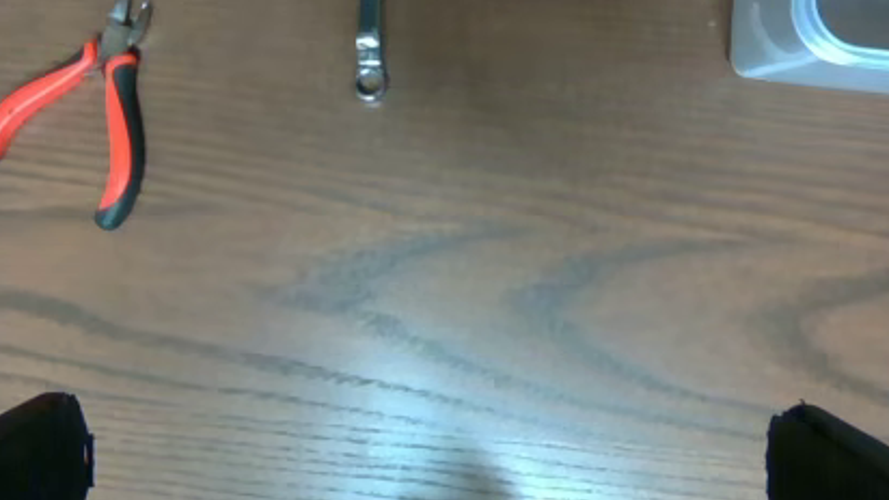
Suppose the silver wrench near [370, 82] got nudged directly away from the pliers near [111, 52]. Would it move to the right or left in the image? Answer: right
Suppose the silver wrench near [370, 82] got nudged directly away from the pliers near [111, 52]. Would it move to the left or right in the image? Answer: right
